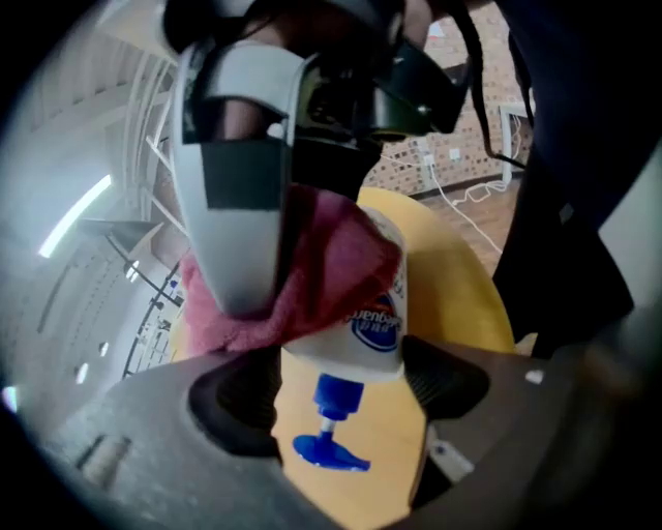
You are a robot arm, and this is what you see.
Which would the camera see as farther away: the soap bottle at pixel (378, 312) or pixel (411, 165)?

pixel (411, 165)

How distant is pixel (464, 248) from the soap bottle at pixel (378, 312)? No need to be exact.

14 cm

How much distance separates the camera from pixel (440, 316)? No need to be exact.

12 cm

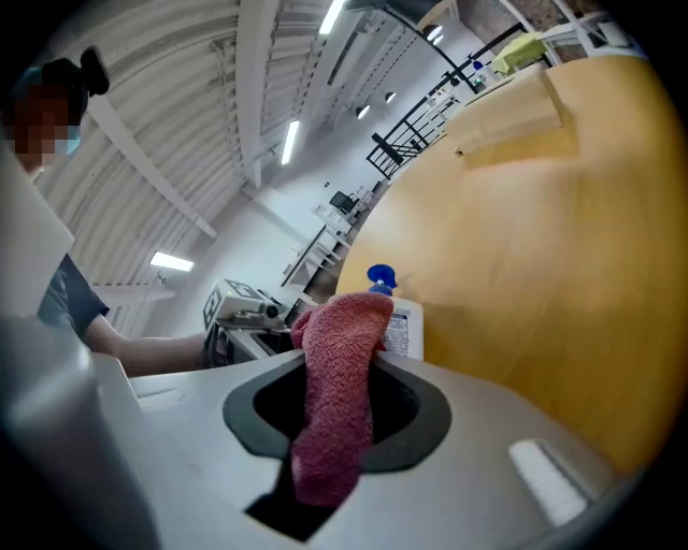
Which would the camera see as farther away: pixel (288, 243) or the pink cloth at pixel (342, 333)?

pixel (288, 243)

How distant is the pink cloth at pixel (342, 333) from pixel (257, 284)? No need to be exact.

424 cm

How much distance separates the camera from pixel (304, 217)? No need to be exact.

417 cm

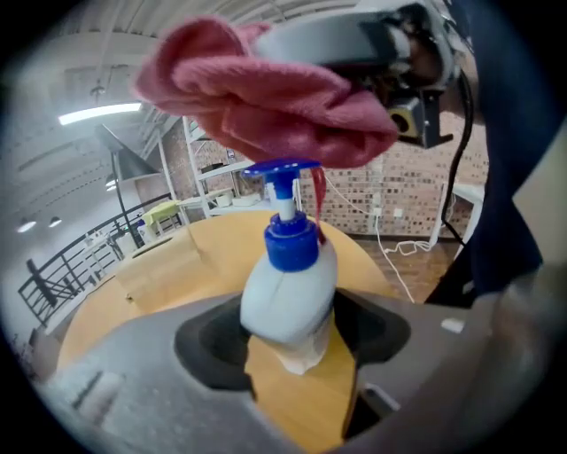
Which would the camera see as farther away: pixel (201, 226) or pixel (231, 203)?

pixel (231, 203)

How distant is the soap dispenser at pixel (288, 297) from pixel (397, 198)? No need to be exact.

159 cm

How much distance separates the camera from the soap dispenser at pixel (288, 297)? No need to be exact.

6 cm

